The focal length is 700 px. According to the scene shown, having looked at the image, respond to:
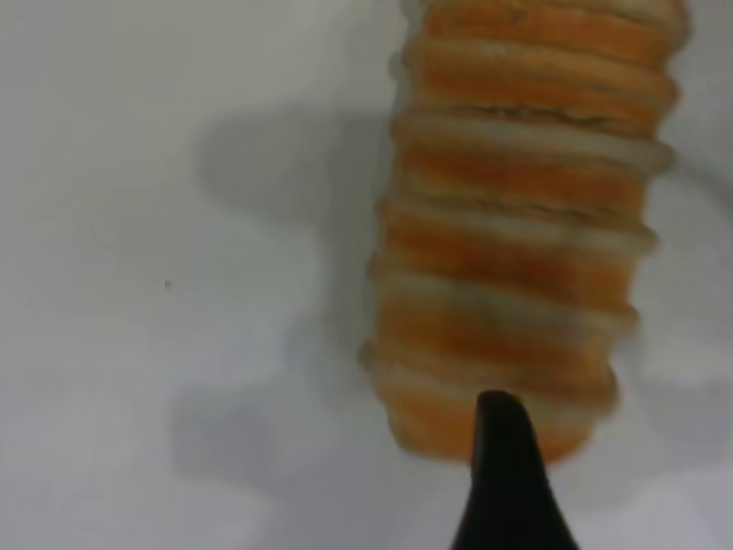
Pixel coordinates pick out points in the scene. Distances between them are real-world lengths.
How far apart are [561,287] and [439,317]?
27mm

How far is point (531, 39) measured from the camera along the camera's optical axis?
0.148 metres

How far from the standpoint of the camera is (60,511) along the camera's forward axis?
20.3 cm

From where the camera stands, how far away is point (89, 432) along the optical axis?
0.659ft

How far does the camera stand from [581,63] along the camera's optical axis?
0.148m

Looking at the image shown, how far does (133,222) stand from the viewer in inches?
7.72

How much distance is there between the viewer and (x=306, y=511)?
20.4 cm

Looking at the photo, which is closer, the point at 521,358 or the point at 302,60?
the point at 521,358

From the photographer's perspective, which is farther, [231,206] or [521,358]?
[231,206]

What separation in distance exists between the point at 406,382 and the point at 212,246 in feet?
0.239

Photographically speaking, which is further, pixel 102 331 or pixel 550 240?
pixel 102 331

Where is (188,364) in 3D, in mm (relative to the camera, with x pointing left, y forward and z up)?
(53, 200, -23)

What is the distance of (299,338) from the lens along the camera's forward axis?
20.0cm

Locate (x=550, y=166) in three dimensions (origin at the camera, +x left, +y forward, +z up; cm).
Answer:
(-3.7, 15.0, 2.5)

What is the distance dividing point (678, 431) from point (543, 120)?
108mm

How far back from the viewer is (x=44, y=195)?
19.5 cm

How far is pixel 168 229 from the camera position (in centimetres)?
19.6

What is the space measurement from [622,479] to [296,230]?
0.118 metres

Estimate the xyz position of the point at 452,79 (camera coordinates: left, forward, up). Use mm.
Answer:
(-17, 153, 44)

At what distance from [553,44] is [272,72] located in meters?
0.080

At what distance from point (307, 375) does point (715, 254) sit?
0.120 metres
